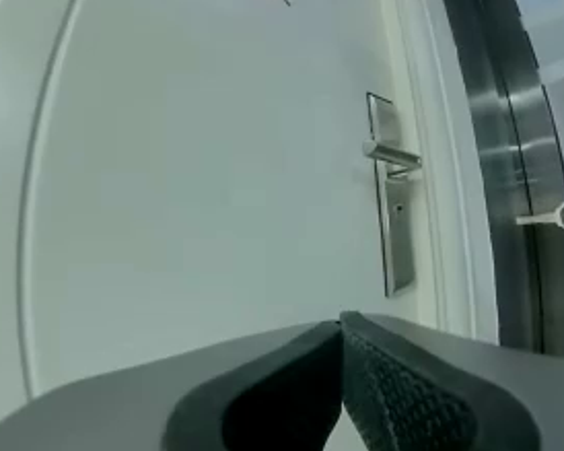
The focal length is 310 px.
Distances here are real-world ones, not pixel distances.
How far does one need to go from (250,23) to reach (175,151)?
0.20m

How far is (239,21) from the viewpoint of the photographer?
1.134ft

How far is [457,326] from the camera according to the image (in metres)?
0.49

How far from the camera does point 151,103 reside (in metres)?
0.29

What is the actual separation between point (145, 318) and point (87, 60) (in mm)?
242

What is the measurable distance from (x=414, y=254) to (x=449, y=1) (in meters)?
0.81

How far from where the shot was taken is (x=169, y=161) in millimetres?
296

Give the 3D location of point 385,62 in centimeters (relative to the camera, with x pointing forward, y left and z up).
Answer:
(52.3, -19.7, 31.5)

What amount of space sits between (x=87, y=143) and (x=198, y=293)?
0.17 meters

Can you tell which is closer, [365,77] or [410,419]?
[410,419]

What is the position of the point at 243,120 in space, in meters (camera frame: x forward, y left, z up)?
(0.346, 0.046, 0.120)

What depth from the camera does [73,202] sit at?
0.25 m

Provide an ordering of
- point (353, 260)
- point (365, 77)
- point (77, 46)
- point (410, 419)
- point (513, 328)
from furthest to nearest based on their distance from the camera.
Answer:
1. point (513, 328)
2. point (365, 77)
3. point (353, 260)
4. point (77, 46)
5. point (410, 419)

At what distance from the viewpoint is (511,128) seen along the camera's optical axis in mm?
673

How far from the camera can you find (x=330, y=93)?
16.90 inches

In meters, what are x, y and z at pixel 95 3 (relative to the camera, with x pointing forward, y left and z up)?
(0.249, 0.200, 0.214)

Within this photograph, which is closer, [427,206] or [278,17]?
[278,17]

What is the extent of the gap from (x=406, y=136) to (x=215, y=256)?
1.314 ft

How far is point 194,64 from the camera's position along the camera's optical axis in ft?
1.02

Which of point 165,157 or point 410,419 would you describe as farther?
point 165,157

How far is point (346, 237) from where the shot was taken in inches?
16.67

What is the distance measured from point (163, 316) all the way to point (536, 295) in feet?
2.71

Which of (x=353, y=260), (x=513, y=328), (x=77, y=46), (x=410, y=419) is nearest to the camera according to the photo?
(x=410, y=419)
